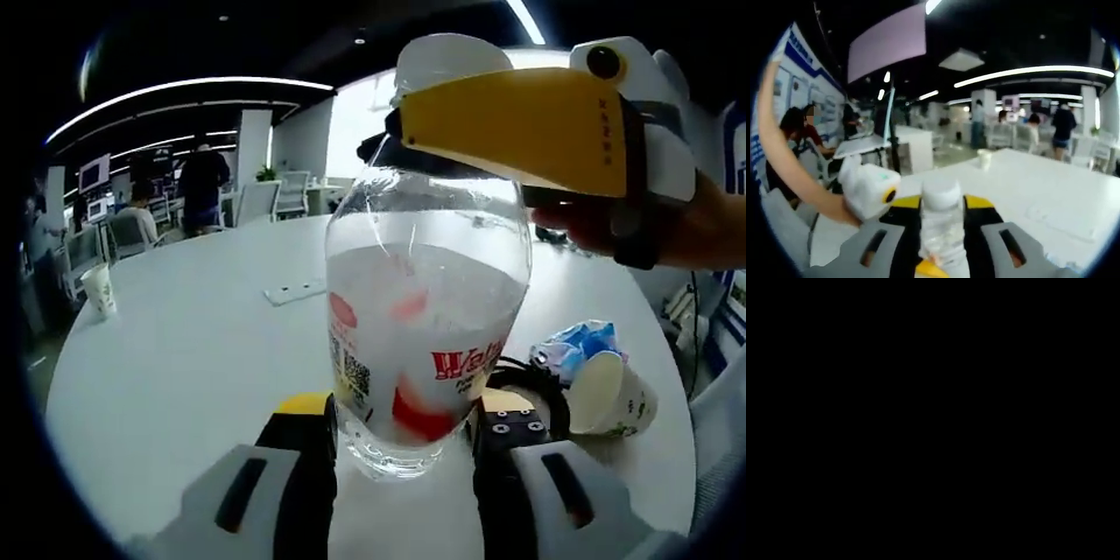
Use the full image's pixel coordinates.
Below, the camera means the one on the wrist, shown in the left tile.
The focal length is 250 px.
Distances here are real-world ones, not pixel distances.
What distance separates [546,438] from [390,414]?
56 millimetres

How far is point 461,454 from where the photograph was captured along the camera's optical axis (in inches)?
5.68

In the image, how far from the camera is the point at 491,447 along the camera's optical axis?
6.4cm

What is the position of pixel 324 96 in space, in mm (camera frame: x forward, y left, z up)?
(3520, 1384, 3634)

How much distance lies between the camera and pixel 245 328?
9.89 inches

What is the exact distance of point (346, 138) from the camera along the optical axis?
3.514m

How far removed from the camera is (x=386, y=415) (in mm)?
77

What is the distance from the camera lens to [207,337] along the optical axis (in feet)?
0.725

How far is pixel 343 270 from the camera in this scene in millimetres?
67

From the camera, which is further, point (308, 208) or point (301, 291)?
point (308, 208)

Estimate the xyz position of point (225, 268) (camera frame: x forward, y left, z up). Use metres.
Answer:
(0.403, 0.340, 0.038)

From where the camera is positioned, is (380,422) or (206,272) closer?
(380,422)

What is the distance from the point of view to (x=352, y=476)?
0.124 m

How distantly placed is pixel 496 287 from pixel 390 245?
30mm

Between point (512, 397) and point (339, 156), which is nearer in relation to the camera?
point (512, 397)

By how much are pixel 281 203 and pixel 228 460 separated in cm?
321.1

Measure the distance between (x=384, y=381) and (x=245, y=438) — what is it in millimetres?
149

